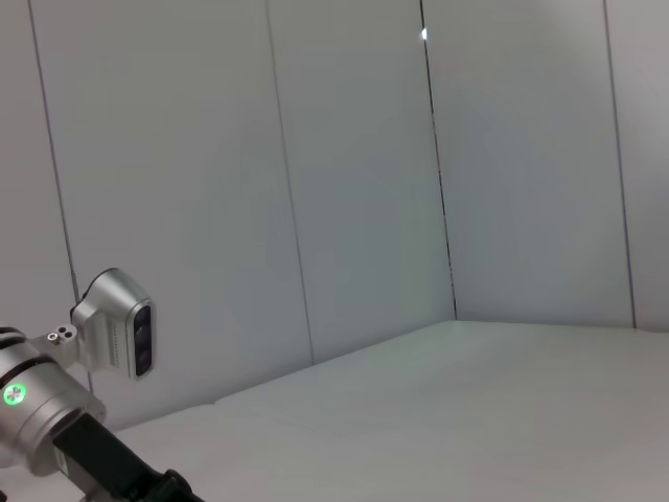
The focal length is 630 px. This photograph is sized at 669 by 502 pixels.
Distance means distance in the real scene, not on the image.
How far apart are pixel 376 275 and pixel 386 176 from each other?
201 mm

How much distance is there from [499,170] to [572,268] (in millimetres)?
236

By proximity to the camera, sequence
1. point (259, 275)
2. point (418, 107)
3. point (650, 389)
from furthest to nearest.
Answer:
point (418, 107), point (259, 275), point (650, 389)

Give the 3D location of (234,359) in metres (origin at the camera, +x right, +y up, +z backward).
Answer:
(-0.173, -0.172, -1.036)

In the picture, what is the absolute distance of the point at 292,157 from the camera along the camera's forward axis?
1.12 metres

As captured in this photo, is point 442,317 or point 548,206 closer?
point 548,206

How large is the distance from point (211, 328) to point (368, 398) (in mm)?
290

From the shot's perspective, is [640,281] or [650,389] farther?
[640,281]

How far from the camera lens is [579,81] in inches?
42.61

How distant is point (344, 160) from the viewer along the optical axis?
1205 mm

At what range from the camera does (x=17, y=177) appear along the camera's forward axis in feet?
2.70

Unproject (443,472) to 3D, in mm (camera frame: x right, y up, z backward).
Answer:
(98, -207, -606)

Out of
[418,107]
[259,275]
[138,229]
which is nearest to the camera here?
[138,229]

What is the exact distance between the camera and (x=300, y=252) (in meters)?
1.13

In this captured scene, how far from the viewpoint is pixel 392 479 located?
23.80 inches

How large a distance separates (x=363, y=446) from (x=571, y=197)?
0.65 meters

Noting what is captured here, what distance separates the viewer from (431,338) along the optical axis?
1.22 m

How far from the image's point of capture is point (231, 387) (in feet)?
3.38

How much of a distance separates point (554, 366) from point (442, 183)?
1.801 ft

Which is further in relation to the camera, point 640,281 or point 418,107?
point 418,107

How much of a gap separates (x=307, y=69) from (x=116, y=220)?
1.502 ft

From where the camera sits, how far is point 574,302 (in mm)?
1148

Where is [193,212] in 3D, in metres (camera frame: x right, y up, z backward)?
(-0.229, 0.064, -0.992)
